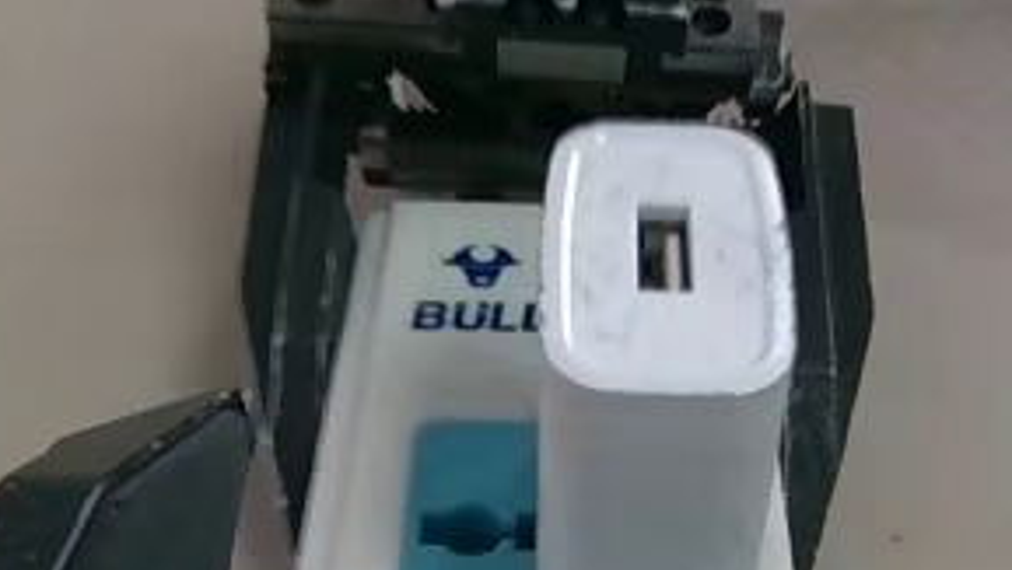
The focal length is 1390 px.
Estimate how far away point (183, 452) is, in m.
0.09
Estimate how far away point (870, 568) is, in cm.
20.6
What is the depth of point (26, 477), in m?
0.08
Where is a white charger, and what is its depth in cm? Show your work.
Pixel: (663, 211)
Edges: (539, 400), (784, 403)
Apparent size = sqrt((784 - 539)**2 + (403 - 400)**2) = 245 px
True size ~ 2.1 cm
Distance = focal length * true size / apparent size = 1390 * 2.1 / 245 = 11.9 cm
